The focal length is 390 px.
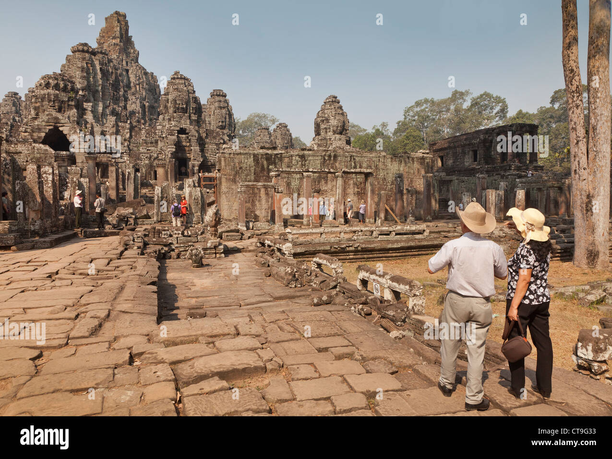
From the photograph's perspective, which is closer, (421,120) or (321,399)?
(321,399)

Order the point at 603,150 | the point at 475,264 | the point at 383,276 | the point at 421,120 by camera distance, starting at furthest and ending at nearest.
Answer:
the point at 421,120
the point at 603,150
the point at 383,276
the point at 475,264

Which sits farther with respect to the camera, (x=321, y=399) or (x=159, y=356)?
(x=159, y=356)

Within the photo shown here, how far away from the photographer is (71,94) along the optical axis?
95.9 ft

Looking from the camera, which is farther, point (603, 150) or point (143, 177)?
point (143, 177)

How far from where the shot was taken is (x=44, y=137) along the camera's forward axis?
2696 centimetres

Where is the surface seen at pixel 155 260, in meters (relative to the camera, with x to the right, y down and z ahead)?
(-3.66, 0.76, 9.59)

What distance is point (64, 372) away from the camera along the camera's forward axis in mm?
3426

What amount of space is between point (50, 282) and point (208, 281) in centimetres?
295

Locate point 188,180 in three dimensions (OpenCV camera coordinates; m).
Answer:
(-5.62, -2.36, 18.94)

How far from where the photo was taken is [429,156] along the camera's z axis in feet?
76.3

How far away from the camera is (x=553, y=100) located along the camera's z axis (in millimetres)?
61814

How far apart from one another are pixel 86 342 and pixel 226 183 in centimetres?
1633

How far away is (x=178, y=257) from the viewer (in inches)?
476

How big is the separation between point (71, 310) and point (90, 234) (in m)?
10.0

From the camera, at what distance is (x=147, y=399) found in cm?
299

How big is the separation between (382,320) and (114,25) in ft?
236

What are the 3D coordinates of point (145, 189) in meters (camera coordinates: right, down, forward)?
(-12.04, -2.97, 29.55)

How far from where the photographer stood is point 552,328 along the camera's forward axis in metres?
6.54

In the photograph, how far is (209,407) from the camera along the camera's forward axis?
289cm

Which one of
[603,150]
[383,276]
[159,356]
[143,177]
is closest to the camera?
[159,356]

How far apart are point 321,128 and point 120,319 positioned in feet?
75.8

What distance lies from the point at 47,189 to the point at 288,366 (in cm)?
1303
